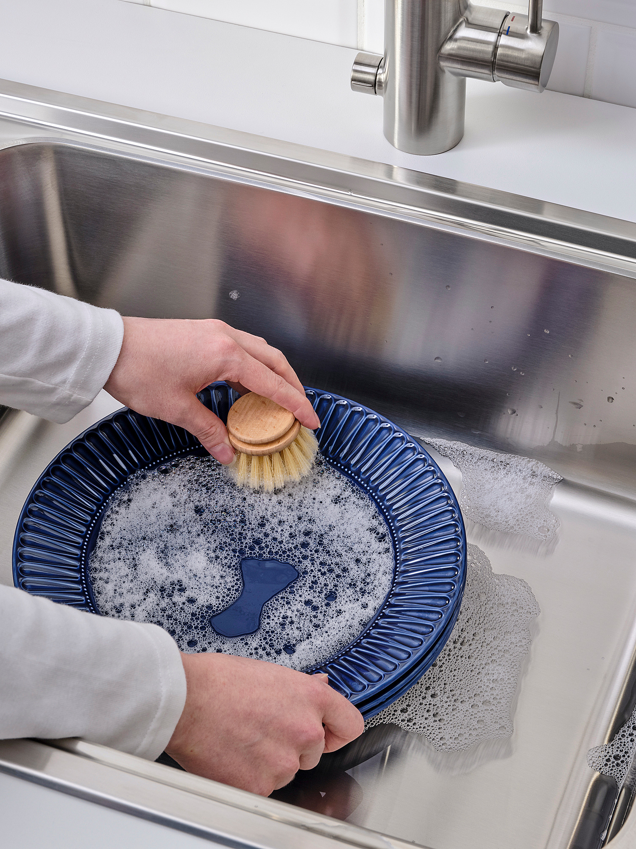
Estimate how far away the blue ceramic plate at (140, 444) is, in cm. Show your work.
Opposite edges: (54, 457), (459, 609)
Physical size: about 34.9 cm
Size in pixels = sqrt((459 - 54)^2 + (609 - 457)^2) = 433 px
Focal length: about 880 px
Depth = focal length * physical size / size in pixels = 880 * 34.9 / 433 = 70.9 cm
